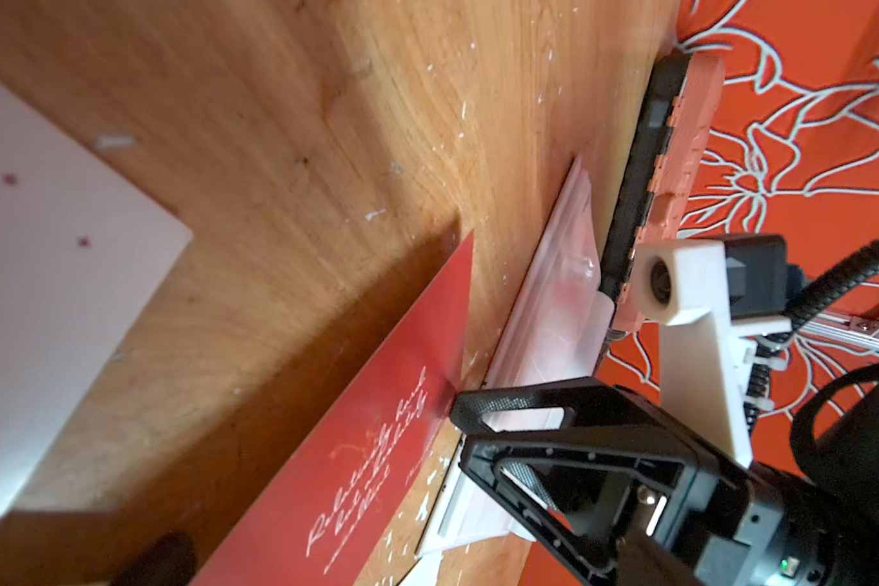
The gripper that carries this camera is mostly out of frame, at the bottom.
Depth-wise, along the approach, the red card seen at (355, 477) lies in front of the fingers by 0.04 m.
Compared with the jaws, the red card seen at (355, 477) is off to the left.
